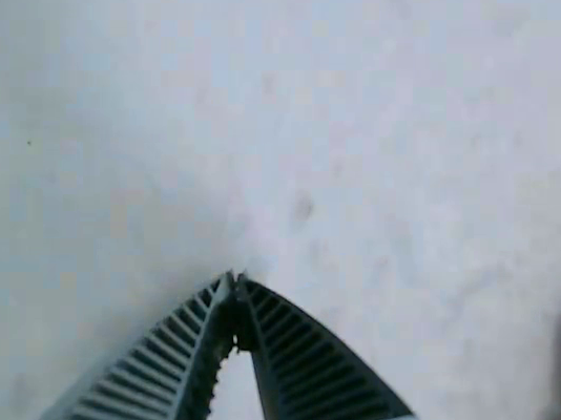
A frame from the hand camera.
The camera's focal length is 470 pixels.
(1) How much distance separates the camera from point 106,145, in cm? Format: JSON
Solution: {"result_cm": 14.3}
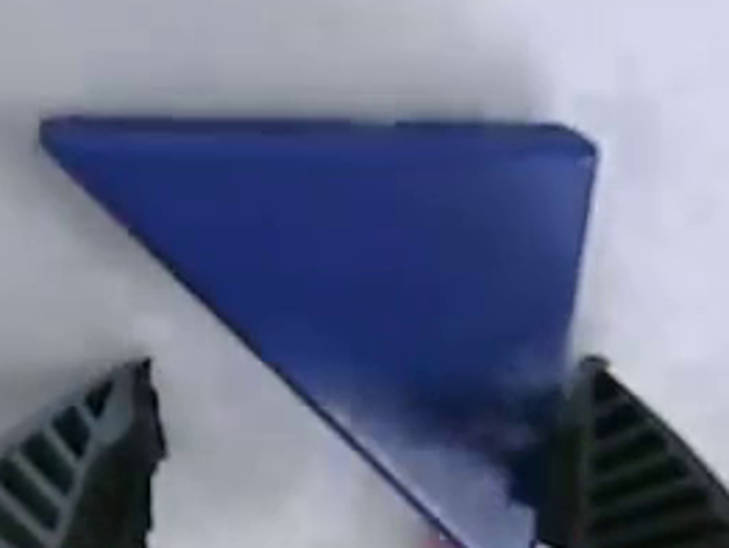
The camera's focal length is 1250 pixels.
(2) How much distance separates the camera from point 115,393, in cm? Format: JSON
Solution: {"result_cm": 11.1}
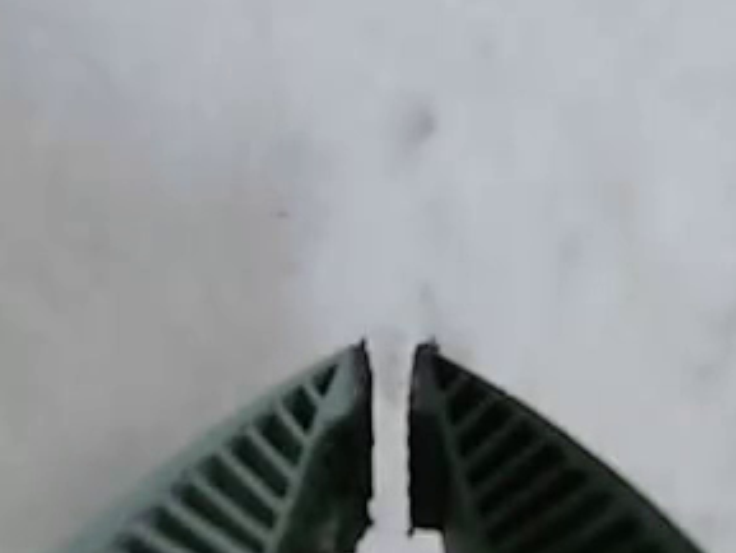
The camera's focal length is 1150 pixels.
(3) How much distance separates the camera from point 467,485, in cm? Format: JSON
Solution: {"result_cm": 10.9}
